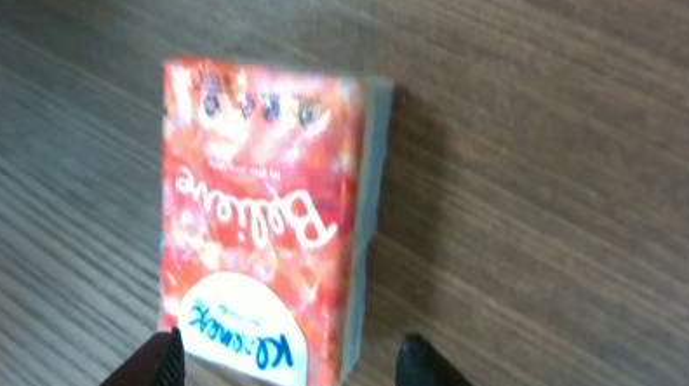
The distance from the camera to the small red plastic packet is 11.9 cm.
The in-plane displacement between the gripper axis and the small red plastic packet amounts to 0.3 cm to the left and 2.6 cm up.
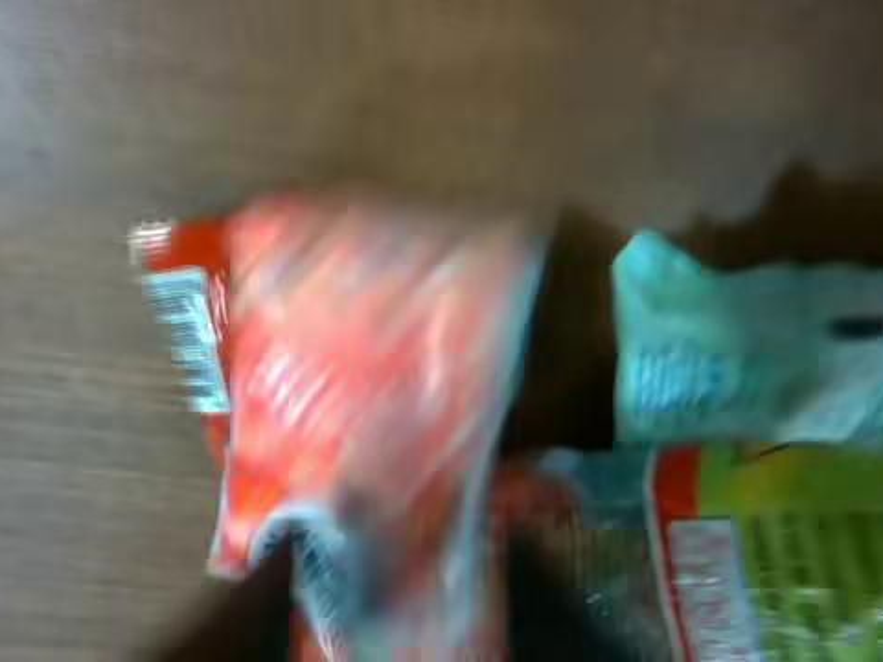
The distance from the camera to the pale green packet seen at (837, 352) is 11.1 cm.
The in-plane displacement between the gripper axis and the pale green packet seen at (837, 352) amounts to 8.2 cm to the right and 2.1 cm up.
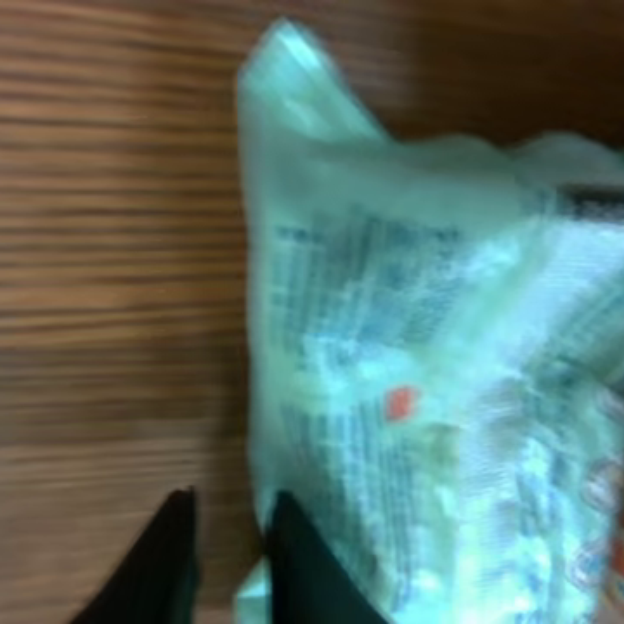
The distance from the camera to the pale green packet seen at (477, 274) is 7.4 cm.
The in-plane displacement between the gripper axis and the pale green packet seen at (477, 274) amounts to 3.3 cm to the right and 4.4 cm up.
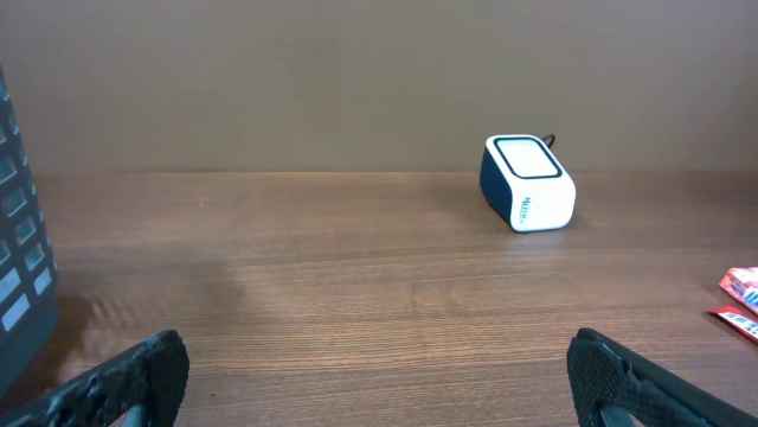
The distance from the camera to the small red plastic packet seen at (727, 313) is 35.5 cm.
